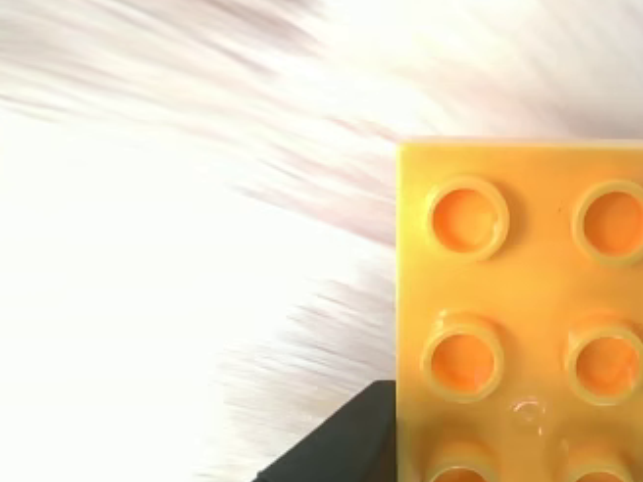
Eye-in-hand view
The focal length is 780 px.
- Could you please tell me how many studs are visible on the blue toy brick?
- The brick is yellow-orange, not blue.
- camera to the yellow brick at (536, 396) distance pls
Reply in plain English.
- In camera coordinates, the yellow brick at (536, 396) has a depth of 9.0 cm.
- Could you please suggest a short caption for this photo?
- Close-up of a studded toy brick
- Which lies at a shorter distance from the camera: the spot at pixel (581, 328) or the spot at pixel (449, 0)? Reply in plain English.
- Between the spot at pixel (449, 0) and the spot at pixel (581, 328), the nearer to the camera turns out to be the spot at pixel (581, 328).
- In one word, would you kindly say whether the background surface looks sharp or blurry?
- Blurry
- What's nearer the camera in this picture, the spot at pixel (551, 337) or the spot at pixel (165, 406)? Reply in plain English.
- Between the spot at pixel (551, 337) and the spot at pixel (165, 406), the one that comes first in depth is the spot at pixel (551, 337).
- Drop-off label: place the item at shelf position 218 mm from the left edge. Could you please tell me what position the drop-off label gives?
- The label gives a position of 218 mm from the left edge.
